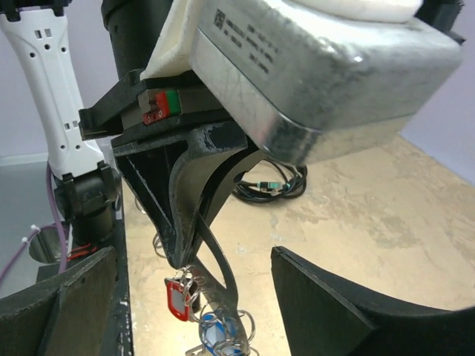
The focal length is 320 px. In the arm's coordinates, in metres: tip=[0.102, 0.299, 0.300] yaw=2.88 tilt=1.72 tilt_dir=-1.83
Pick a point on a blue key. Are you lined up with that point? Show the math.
Blue key: pixel (223, 331)
Spot straight below the gripper: (194, 239)
Error right in the image ≈ 0.018 m
Error up in the image ≈ -0.001 m
Image right, in the arm's axes = (cos(yaw), sin(yaw)) = (cos(2.88), sin(2.88)) = (-0.966, 0.259)
Image up, in the arm's axes = (-sin(yaw), cos(yaw)) = (-0.259, -0.966)
Move = error right * image right + error up * image up = 0.018 * (-0.966, 0.259) + (-0.001) * (-0.259, -0.966) = (-0.017, 0.006) m
Goal = tip + move = (0.102, 0.299) + (-0.017, 0.006) = (0.085, 0.305) m
Length of the move = sqrt((-0.017)^2 + 0.006^2) = 0.018 m
Lined up (within 0.02 m)? 0.018 < 0.02, so yes
